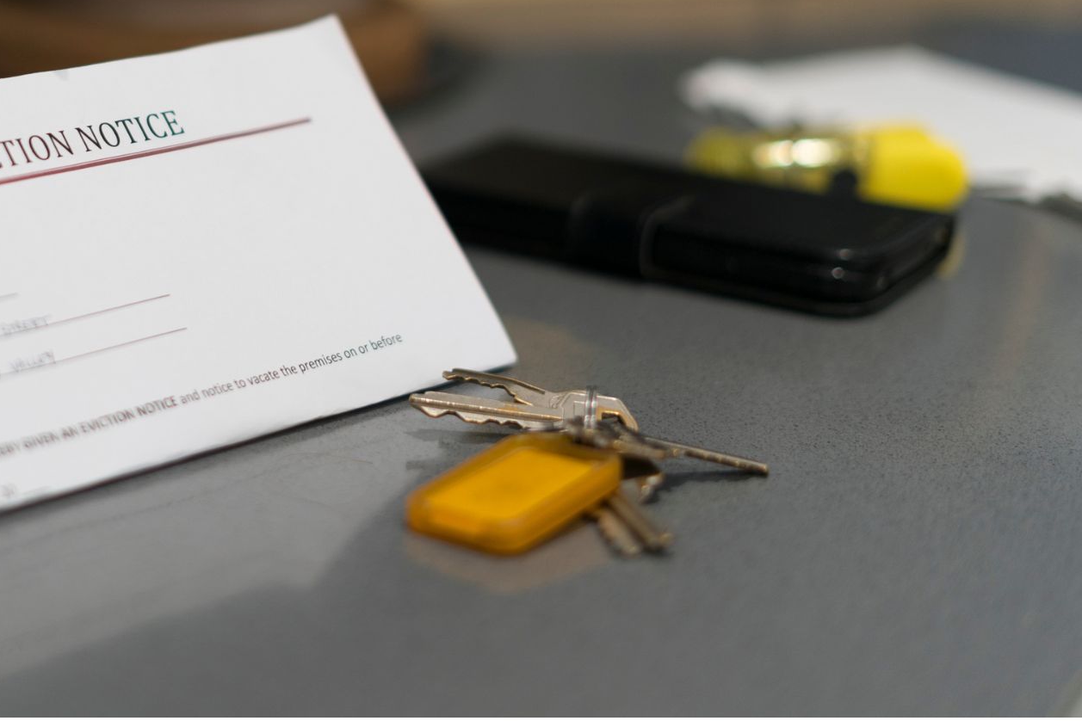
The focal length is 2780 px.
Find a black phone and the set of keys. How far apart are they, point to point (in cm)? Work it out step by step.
Black phone: pixel (686, 225), depth ≈ 88.4 cm
Set of keys: pixel (552, 468), depth ≈ 72.2 cm
Offset across the image ≈ 8.3 cm
Depth offset = 88.4 - 72.2 = 16.2 cm
Total distance = √(offset across the image² + depth offset²) = √(8.3² + 16.2²) = 18.2 cm
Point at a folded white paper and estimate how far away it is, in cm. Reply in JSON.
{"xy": [46, 289], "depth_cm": 73.1}
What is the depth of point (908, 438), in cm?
77.4
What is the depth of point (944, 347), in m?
0.842
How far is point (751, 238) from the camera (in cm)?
87.2
